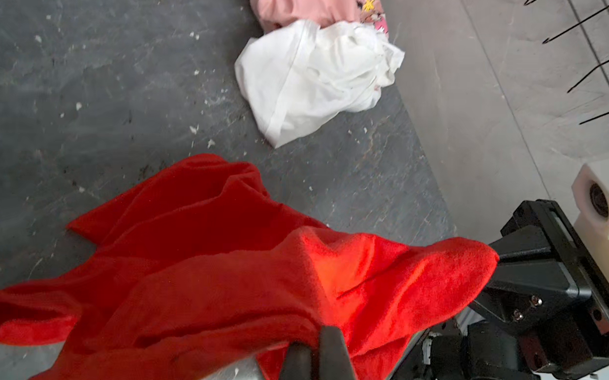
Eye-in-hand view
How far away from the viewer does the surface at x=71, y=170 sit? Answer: 12.1 in
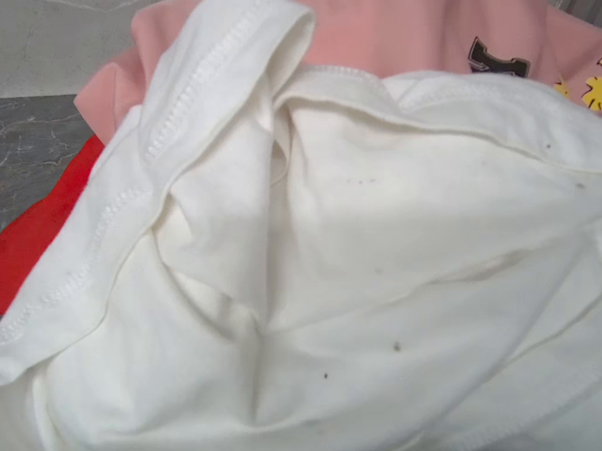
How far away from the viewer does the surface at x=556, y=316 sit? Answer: 4.7 in
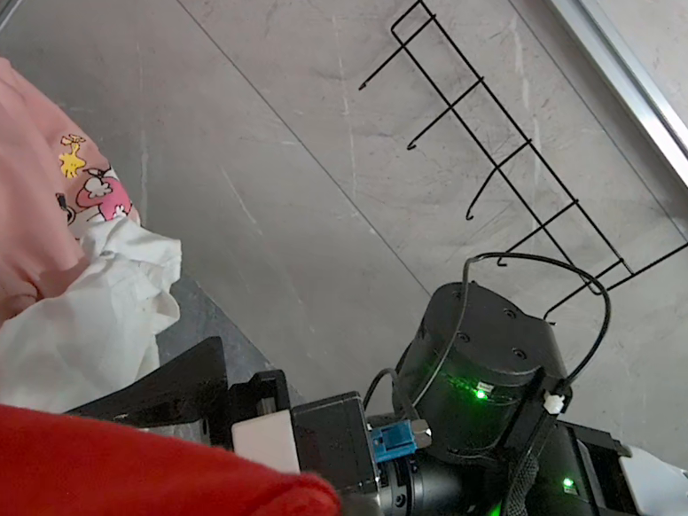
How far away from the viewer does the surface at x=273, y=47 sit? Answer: 23.9 in
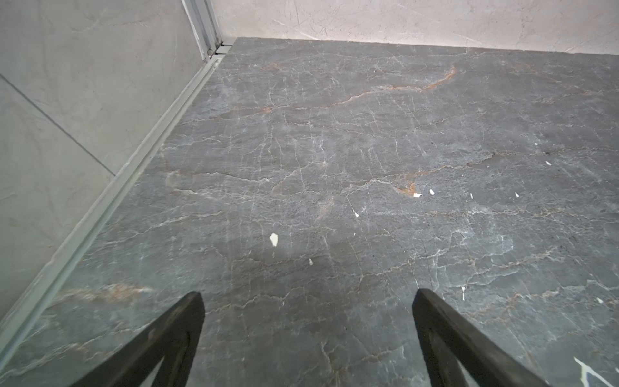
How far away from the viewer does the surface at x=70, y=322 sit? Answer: 5.8 in
